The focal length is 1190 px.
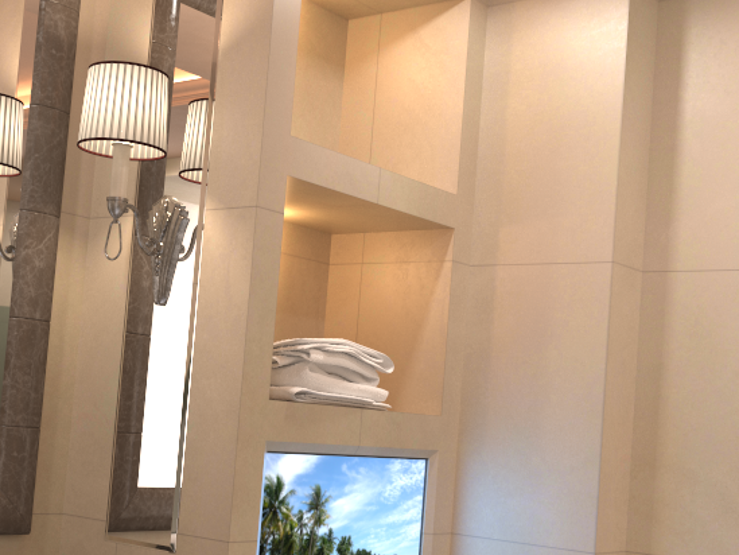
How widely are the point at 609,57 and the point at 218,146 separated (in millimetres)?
946

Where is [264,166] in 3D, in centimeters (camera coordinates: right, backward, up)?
(-20, -231, 21)

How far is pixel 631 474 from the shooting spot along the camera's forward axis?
2721mm

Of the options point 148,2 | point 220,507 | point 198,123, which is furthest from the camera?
point 148,2

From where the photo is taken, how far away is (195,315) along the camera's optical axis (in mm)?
2351

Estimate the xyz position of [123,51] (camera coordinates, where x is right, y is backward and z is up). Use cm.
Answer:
(-53, -260, 49)

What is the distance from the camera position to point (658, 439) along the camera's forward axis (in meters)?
2.70

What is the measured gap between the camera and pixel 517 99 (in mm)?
2878

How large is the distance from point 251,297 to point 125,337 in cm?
35

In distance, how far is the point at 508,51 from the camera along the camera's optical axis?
2912 millimetres

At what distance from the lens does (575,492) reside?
2634 mm

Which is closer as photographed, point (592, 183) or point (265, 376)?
point (265, 376)

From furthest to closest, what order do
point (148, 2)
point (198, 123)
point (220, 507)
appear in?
point (148, 2) > point (198, 123) > point (220, 507)

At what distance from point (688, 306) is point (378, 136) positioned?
2.85ft

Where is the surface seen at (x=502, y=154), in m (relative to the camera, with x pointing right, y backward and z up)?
(0.32, -2.88, 0.29)

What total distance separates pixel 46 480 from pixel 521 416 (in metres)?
1.07

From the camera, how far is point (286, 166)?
2.36 metres

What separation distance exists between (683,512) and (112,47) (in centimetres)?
162

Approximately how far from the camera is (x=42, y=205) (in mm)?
2444

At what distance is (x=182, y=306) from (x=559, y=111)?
1.02 meters

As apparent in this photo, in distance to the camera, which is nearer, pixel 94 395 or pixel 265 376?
pixel 265 376

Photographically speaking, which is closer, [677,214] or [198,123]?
[198,123]

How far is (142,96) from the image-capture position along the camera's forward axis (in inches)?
89.9
